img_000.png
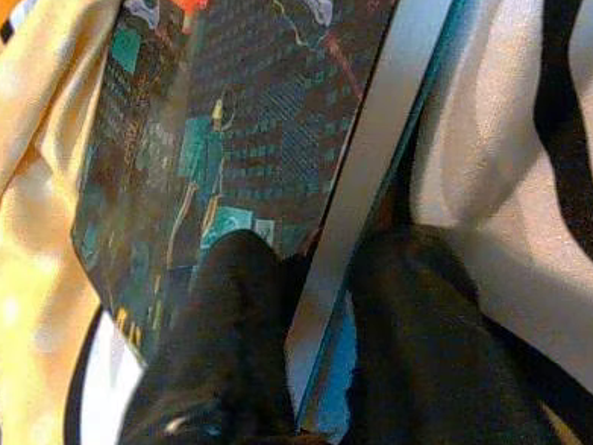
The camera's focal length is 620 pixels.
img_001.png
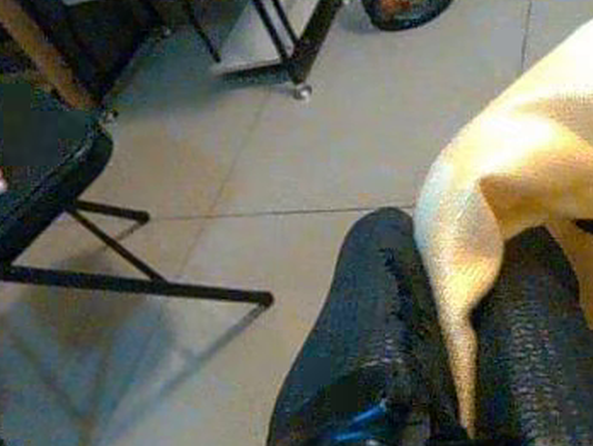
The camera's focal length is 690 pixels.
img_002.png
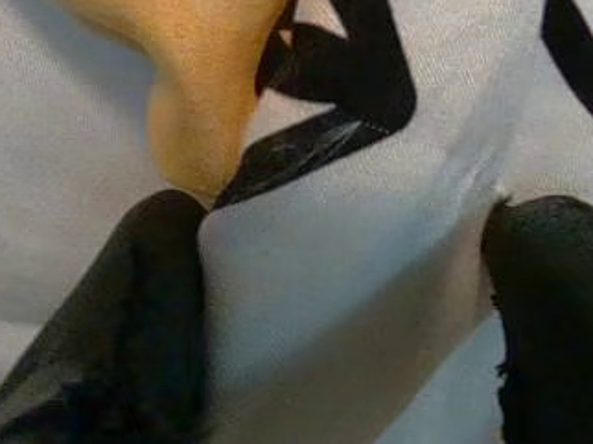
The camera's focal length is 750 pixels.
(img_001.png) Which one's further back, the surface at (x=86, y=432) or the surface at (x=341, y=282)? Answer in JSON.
{"result": "surface at (x=86, y=432)"}
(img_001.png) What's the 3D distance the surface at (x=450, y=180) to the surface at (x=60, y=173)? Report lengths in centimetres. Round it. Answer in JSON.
{"result_cm": 84}
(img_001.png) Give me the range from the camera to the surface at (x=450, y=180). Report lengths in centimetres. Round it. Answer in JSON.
{"result_cm": 7}
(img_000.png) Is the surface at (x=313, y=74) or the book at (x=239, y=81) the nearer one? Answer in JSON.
{"result": "surface at (x=313, y=74)"}
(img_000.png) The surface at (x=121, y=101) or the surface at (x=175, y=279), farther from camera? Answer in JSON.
{"result": "surface at (x=121, y=101)"}
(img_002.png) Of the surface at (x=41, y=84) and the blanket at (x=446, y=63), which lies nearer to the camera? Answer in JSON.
{"result": "blanket at (x=446, y=63)"}
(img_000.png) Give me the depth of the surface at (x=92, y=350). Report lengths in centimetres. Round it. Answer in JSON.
{"result_cm": 19}
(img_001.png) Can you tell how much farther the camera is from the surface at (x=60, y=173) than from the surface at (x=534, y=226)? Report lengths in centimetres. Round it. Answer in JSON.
{"result_cm": 79}
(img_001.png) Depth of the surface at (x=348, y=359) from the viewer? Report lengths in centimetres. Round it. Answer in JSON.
{"result_cm": 6}
